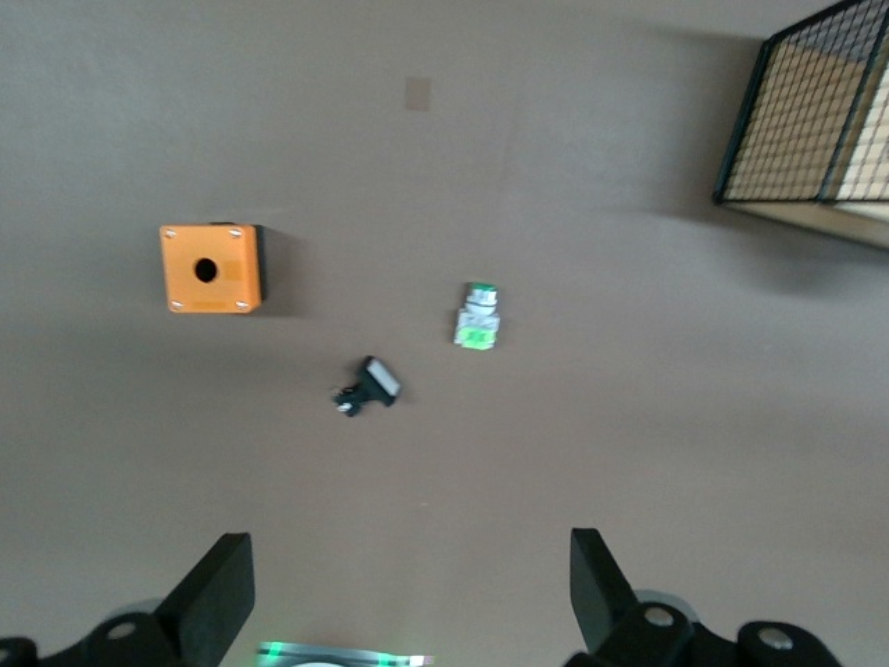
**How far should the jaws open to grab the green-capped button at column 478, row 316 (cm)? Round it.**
about 4 cm

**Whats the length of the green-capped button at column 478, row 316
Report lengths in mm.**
about 66 mm

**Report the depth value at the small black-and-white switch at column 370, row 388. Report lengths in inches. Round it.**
about 21 in

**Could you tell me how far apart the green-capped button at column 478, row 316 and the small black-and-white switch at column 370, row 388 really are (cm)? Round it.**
about 13 cm

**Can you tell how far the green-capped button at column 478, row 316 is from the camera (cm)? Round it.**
about 54 cm

